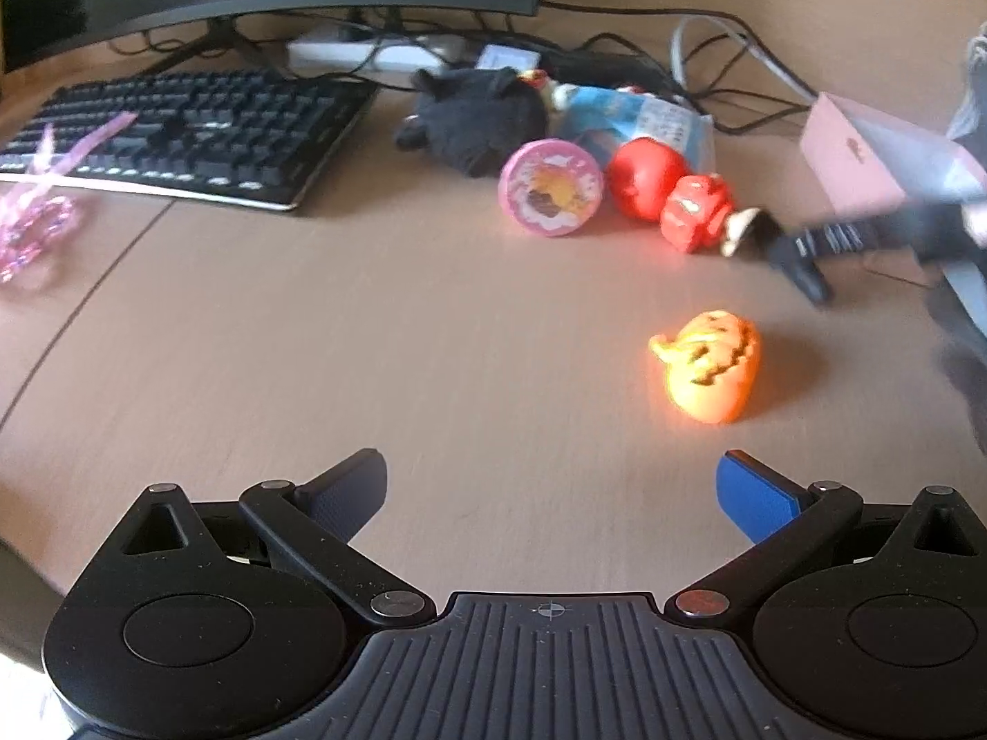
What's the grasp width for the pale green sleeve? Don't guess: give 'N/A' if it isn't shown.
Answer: N/A
Any black keyboard in view? (yes/no)
Answer: yes
